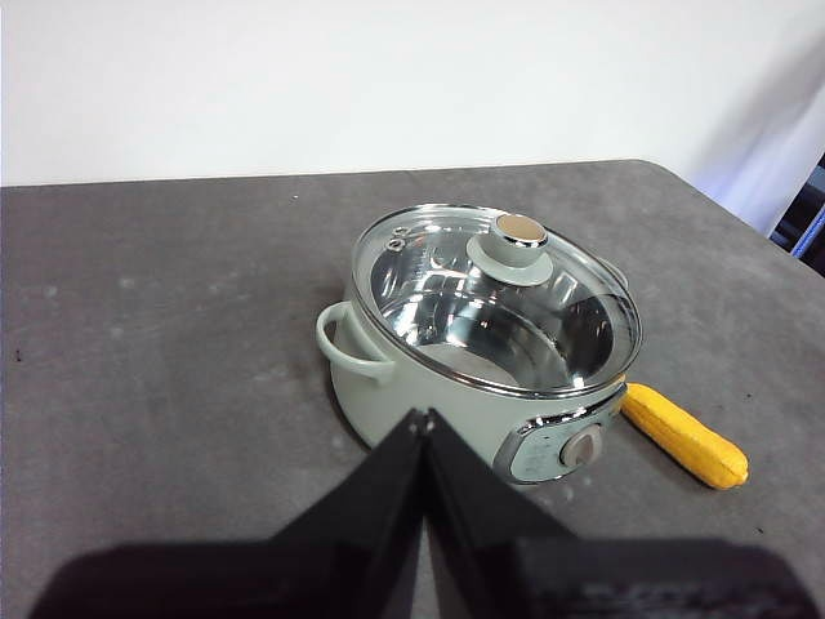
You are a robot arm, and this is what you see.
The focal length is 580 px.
Suppose a hand presses on the camera-view right side of the lid and shoves it sideways; will the lid go away from the gripper or toward the gripper? Answer: toward the gripper
Suppose a grasp at the current spot misses the lid. Seen from the camera, which side of the empty grasp is the lid on, left or right? Answer: right
